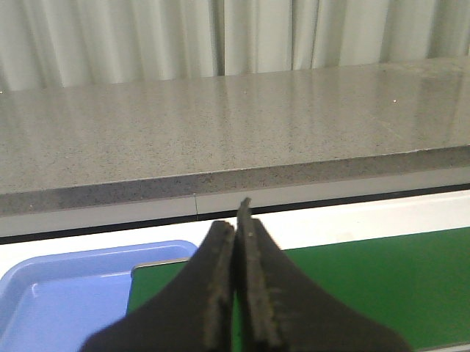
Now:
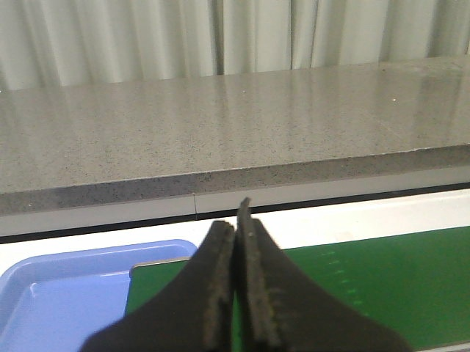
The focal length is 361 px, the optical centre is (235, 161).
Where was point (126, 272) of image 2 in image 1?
[127, 272]
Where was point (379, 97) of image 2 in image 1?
[380, 98]
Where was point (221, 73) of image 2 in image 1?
[222, 74]
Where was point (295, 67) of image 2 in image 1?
[296, 68]
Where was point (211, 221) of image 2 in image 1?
[212, 221]
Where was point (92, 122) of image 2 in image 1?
[93, 123]
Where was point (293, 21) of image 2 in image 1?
[294, 22]
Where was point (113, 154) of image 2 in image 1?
[114, 155]
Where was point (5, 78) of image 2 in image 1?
[6, 78]
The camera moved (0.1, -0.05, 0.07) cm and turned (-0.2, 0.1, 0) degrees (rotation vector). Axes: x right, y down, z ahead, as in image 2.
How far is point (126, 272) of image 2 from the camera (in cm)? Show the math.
Same point in image 1: (127, 272)
Lens distortion: small
Without the rotation = (127, 272) rotated by (0.2, -0.1, 0) degrees = (126, 271)
Disparity in y = 271 - 272 = -1 px, too small to triangulate
Depth by eye ~ 50.5 cm
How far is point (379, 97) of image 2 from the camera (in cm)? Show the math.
Same point in image 1: (380, 98)
Lens distortion: small
Without the rotation = (380, 98) rotated by (0.2, -0.1, 0) degrees = (379, 97)
Disparity in x = 379 - 379 = 0 px, too small to triangulate
Depth by eye ~ 86.5 cm
